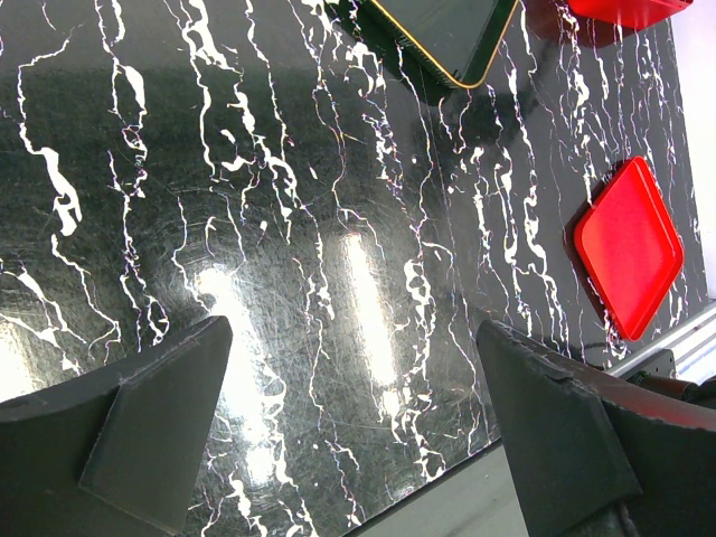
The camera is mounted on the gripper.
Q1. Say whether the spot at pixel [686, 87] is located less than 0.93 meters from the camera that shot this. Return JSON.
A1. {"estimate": true}

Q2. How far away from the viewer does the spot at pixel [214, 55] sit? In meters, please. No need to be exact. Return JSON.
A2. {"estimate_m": 0.31}

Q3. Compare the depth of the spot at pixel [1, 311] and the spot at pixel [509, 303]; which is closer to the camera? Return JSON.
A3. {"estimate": "spot at pixel [1, 311]"}

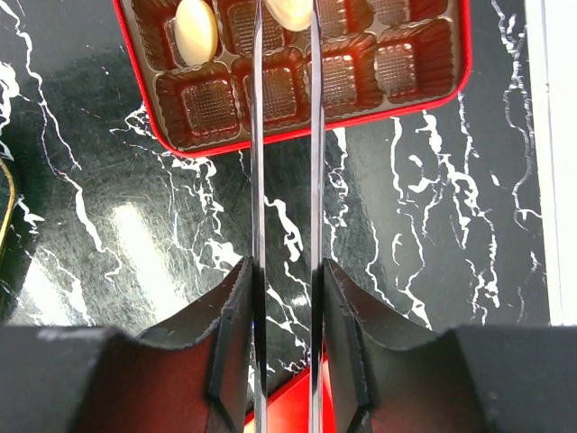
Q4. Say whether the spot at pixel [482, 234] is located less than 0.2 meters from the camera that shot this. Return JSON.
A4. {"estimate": false}

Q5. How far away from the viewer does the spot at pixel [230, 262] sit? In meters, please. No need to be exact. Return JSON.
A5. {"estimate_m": 0.28}

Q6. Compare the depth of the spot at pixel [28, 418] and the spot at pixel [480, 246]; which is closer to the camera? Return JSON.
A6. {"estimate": "spot at pixel [28, 418]"}

